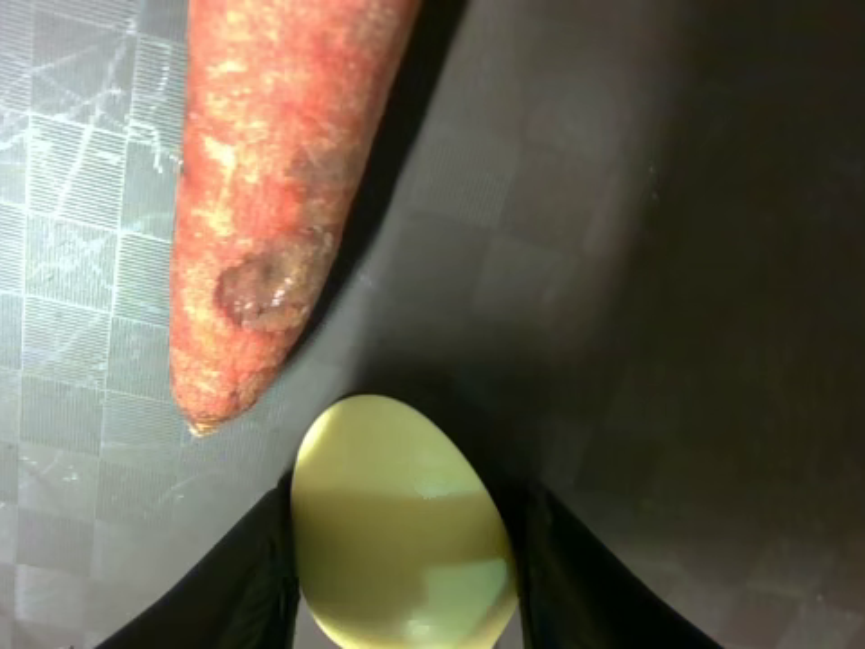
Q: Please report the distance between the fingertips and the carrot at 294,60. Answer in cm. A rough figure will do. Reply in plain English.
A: Measured at the fingertips, my distance to the carrot at 294,60 is 7 centimeters.
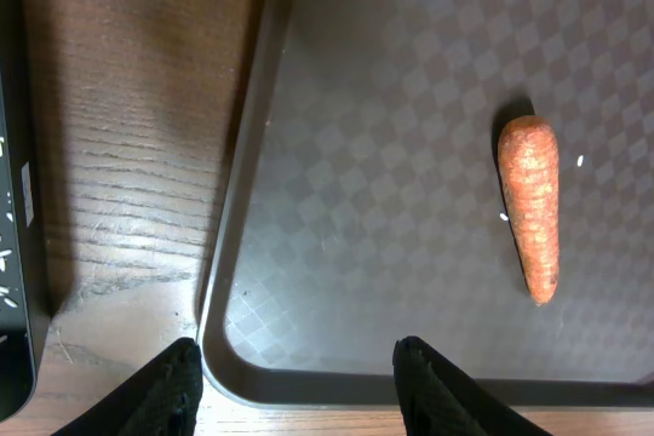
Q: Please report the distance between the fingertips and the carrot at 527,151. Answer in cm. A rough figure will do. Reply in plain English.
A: Measured at the fingertips, my distance to the carrot at 527,151 is 16 centimeters.
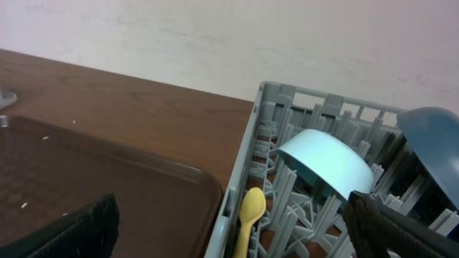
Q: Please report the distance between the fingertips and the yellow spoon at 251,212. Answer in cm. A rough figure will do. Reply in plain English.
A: Measured at the fingertips, my distance to the yellow spoon at 251,212 is 19 centimeters.
